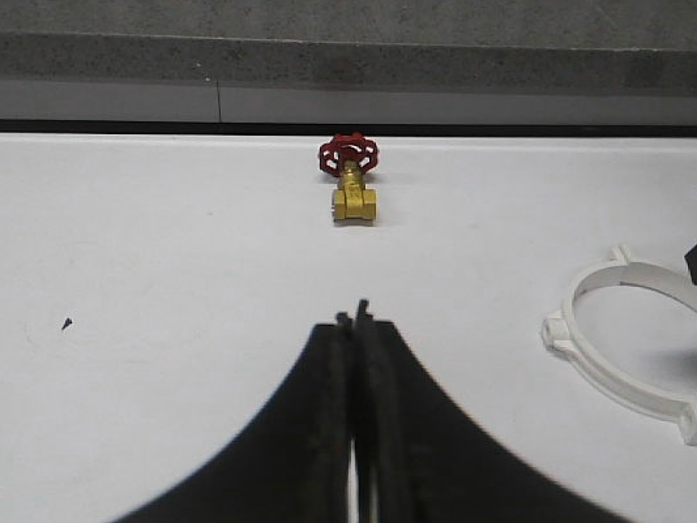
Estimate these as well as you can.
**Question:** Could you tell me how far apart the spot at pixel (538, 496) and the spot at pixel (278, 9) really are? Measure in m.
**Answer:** 0.589 m

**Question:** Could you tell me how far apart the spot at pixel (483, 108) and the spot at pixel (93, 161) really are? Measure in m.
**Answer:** 0.364 m

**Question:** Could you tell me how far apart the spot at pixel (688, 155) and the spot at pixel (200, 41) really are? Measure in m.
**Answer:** 0.475 m

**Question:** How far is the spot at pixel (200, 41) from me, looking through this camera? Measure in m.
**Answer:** I'd say 0.533 m.

